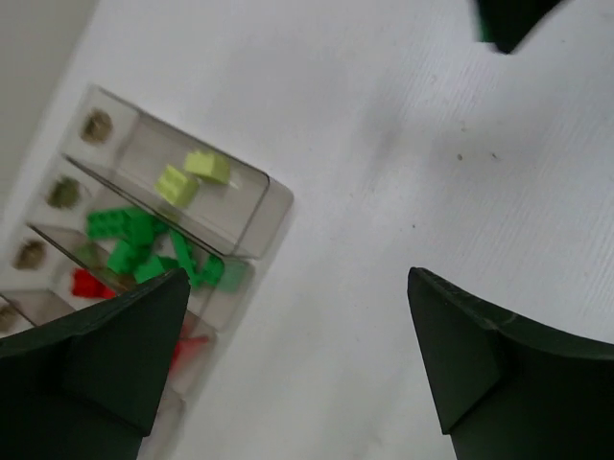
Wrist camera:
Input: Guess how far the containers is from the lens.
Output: Roughly 12.7 inches
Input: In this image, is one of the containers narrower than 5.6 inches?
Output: Yes
